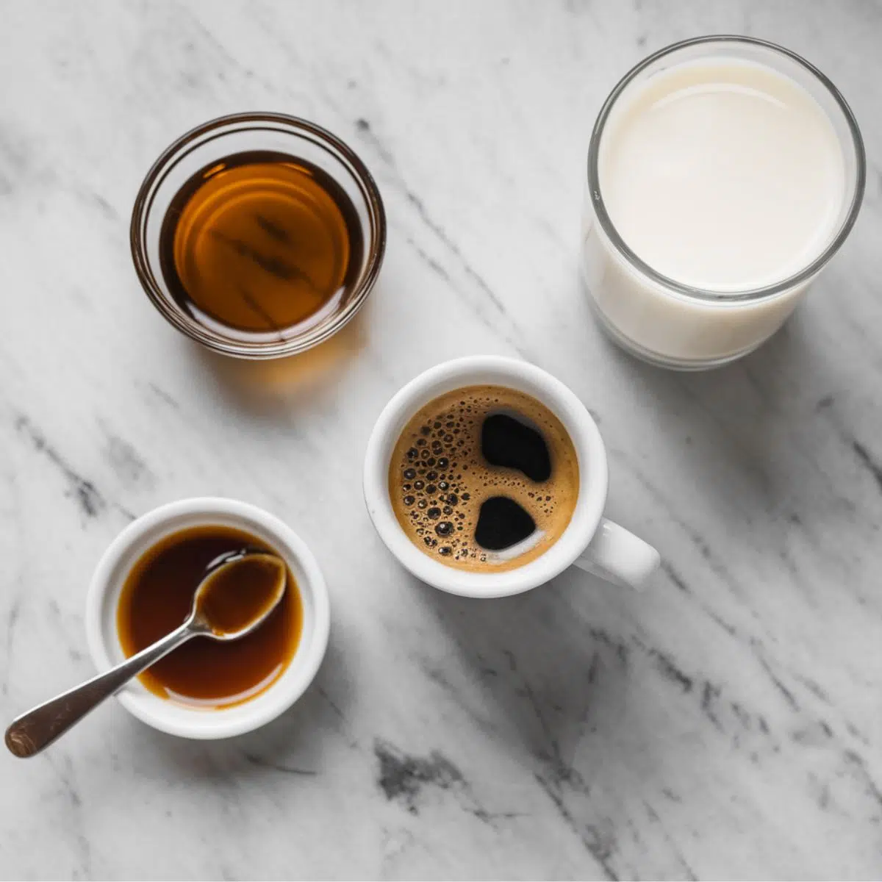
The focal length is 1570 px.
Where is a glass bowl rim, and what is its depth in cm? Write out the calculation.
Position in the image: (309, 334)
Endpoints: (128, 229), (384, 242)
Span in pixels = sqrt((384 - 128)**2 + (242 - 229)**2) = 256 px
Actual span ~ 7.4 cm
Depth = focal length * actual span / span in pixels = 1570 * 7.4 / 256 = 45.4 cm
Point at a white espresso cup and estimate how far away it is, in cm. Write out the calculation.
Position in the image: (586, 514)
Endpoints: (385, 409), (650, 572)
Span in pixels = sqrt((650 - 385)**2 + (572 - 409)**2) = 311 px
Actual span ~ 8.4 cm
Depth = focal length * actual span / span in pixels = 1570 * 8.4 / 311 = 42.4 cm
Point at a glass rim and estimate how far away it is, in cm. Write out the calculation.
Position in the image: (741, 292)
Endpoints: (587, 160), (863, 192)
Span in pixels = sqrt((863 - 587)**2 + (192 - 160)**2) = 278 px
Actual span ~ 7.3 cm
Depth = focal length * actual span / span in pixels = 1570 * 7.3 / 278 = 41.2 cm
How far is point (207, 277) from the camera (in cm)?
46.6
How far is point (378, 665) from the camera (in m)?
0.471
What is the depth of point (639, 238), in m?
0.423
